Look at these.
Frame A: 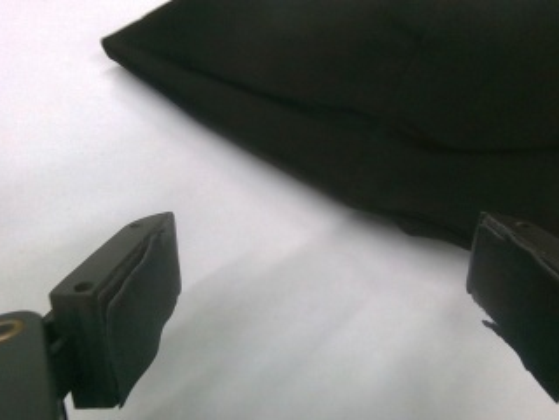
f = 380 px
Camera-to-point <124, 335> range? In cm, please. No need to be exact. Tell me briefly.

Measured from the camera, point <124, 335> is 7cm away.

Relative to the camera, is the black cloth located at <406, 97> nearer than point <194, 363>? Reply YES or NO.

NO

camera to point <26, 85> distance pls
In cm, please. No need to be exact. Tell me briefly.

The camera sees point <26, 85> at a depth of 16cm.

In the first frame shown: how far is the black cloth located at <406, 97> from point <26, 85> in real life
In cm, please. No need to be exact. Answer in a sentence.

In the real scene, point <26, 85> and the black cloth located at <406, 97> are separated by 16cm, point to point.

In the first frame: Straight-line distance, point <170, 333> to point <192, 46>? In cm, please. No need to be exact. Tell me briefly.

The estimated distance from point <192, 46> to point <170, 333> is 12cm.

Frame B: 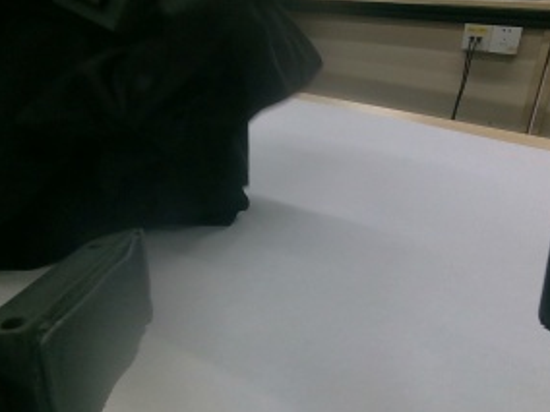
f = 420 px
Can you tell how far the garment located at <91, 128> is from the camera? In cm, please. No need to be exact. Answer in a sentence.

Seen from the camera, the garment located at <91, 128> lies at a depth of 21cm.

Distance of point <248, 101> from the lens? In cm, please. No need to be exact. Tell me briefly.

The photo places point <248, 101> at a depth of 23cm.

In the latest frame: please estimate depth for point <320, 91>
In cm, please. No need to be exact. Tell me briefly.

The camera sees point <320, 91> at a depth of 172cm.

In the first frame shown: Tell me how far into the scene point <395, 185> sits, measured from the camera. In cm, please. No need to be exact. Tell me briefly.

Point <395, 185> sits 14cm from the camera.

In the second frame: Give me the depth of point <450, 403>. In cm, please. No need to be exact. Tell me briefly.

The distance between the lens and point <450, 403> is 16cm.

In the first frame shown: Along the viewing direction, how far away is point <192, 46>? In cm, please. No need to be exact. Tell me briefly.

The camera sees point <192, 46> at a depth of 17cm.

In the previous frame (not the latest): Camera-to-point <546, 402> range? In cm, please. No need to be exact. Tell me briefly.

The depth of point <546, 402> is 12cm.

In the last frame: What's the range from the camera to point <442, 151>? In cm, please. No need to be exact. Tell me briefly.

From the lens, point <442, 151> is about 38cm away.

